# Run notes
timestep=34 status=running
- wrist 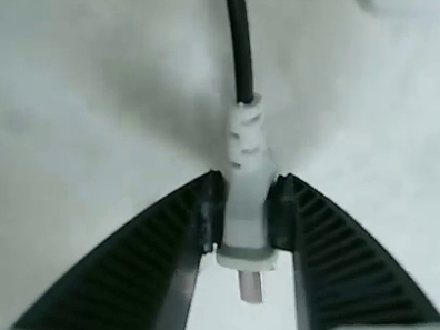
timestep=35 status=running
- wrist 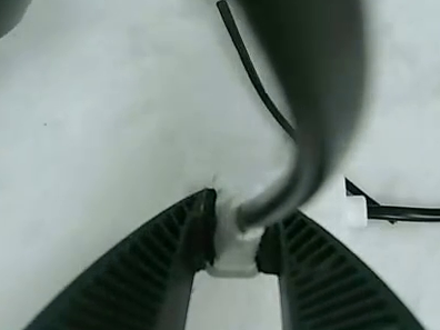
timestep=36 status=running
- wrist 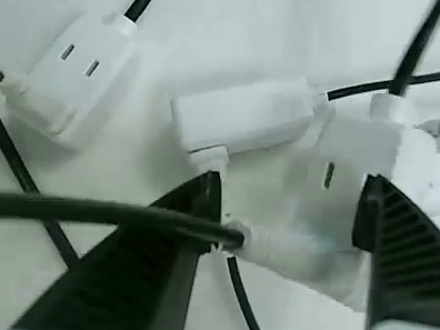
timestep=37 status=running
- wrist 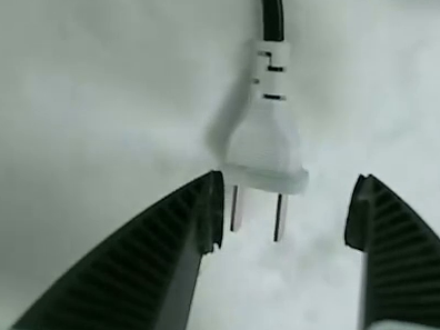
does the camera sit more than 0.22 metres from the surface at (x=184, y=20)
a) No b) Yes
a) No
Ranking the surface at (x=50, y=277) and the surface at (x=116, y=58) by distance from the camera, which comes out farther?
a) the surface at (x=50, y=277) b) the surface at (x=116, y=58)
a) the surface at (x=50, y=277)
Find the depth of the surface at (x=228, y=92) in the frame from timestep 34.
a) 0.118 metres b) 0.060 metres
a) 0.118 metres
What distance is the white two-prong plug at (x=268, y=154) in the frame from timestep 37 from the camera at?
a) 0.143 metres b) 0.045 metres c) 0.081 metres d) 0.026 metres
a) 0.143 metres
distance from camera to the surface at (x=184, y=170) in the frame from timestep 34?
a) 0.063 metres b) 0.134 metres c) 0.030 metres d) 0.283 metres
b) 0.134 metres
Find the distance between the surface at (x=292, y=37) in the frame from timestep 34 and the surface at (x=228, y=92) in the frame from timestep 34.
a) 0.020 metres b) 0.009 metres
a) 0.020 metres
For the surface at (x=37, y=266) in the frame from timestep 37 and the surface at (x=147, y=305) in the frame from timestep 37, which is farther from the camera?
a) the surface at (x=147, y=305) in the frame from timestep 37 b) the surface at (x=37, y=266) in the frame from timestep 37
b) the surface at (x=37, y=266) in the frame from timestep 37
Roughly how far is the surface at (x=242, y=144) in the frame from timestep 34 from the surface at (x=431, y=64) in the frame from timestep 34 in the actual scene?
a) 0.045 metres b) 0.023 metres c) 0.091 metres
a) 0.045 metres
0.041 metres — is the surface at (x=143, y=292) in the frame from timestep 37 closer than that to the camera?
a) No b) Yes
a) No
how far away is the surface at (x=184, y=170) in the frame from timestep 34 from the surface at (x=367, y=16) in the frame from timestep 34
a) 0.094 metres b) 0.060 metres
b) 0.060 metres
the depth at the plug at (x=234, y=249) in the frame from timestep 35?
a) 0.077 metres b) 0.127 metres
b) 0.127 metres
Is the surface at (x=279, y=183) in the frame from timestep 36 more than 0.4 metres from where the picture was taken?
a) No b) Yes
a) No
